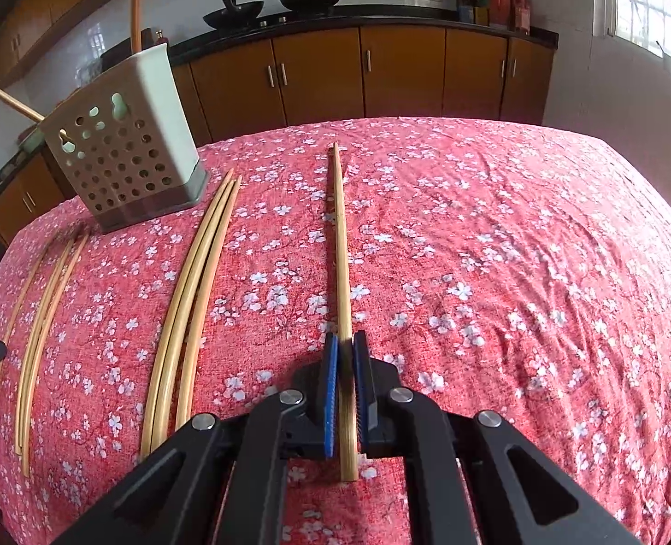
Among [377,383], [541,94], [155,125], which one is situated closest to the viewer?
[377,383]

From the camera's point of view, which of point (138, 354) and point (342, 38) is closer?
point (138, 354)

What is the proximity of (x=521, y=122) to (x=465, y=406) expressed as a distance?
1.87 m

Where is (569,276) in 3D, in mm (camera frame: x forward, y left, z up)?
(141, -154, -3)

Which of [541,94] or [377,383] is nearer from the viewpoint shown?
[377,383]

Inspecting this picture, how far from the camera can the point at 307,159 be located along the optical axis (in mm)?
253

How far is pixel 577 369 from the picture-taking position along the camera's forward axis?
102 mm

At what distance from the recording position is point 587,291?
131 millimetres

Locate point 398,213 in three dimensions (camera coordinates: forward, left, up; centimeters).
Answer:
(19.2, -4.4, 4.1)

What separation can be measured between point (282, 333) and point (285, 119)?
4.366 ft

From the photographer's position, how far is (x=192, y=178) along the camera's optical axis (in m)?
0.22

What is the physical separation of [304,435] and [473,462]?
45 mm

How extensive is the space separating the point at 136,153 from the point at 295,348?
200 millimetres

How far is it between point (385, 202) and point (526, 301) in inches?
4.69

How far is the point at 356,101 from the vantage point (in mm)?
1181

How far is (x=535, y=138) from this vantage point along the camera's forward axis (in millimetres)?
280

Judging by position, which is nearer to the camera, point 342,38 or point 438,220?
point 438,220

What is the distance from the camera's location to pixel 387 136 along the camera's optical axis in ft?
0.91

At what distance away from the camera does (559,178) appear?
8.50 inches

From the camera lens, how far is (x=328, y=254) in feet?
0.56

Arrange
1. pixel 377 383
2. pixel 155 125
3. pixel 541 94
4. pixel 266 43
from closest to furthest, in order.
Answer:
1. pixel 377 383
2. pixel 155 125
3. pixel 266 43
4. pixel 541 94

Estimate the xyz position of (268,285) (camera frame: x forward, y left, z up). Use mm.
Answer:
(161, 38, -7)

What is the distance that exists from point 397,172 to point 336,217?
7.9 cm
